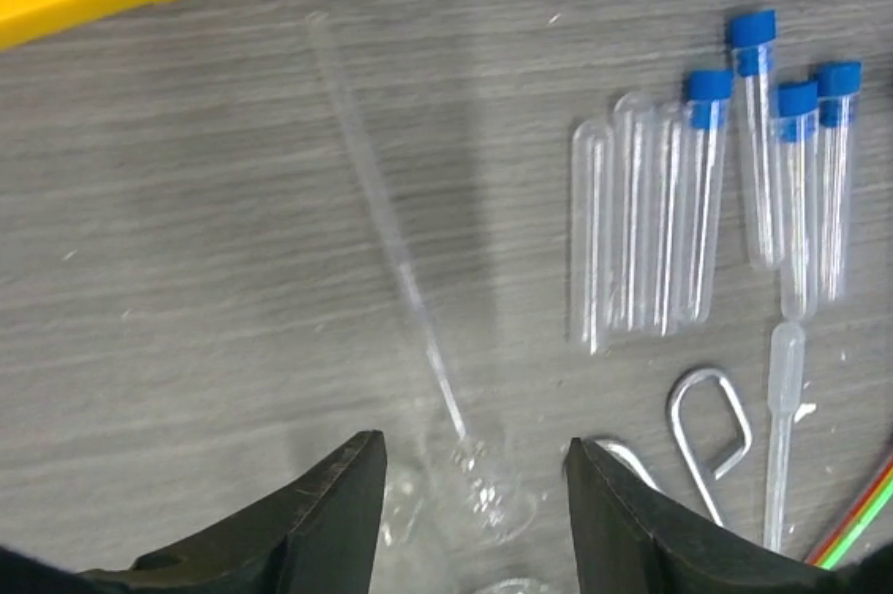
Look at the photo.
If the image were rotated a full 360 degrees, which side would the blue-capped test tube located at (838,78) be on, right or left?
Right
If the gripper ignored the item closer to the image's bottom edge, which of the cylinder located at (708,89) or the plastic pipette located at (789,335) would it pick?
The cylinder
